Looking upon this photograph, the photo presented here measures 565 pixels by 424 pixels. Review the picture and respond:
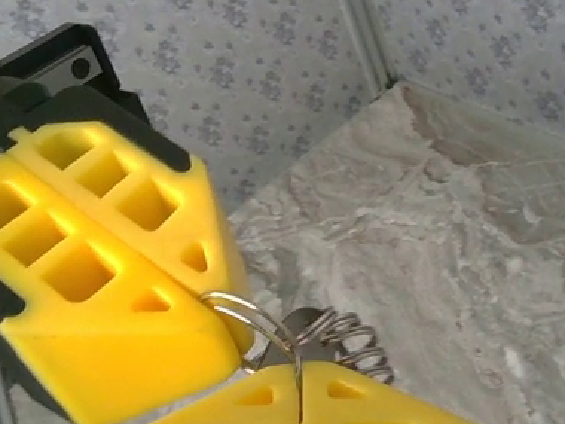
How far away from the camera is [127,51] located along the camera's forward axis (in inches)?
28.82

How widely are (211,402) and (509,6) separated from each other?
680mm

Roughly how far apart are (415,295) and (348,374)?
1.857 ft

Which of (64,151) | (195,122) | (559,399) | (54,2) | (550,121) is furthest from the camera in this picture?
(195,122)

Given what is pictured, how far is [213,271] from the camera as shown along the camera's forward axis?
10.8cm

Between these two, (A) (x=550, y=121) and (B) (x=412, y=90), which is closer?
(A) (x=550, y=121)

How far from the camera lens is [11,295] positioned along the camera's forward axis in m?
0.103

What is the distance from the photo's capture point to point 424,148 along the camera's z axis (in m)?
0.786

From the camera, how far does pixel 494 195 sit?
0.683 metres

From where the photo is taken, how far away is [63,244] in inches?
4.33

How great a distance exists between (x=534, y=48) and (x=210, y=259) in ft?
2.167

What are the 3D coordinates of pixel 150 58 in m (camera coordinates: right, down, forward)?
(-0.173, -0.201, 0.752)

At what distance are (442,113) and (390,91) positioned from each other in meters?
0.115

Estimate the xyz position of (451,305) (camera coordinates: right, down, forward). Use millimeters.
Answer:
(175, 97, 607)

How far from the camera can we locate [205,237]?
112mm

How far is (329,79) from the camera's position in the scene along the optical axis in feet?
3.015

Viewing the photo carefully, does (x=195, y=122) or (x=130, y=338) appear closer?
(x=130, y=338)
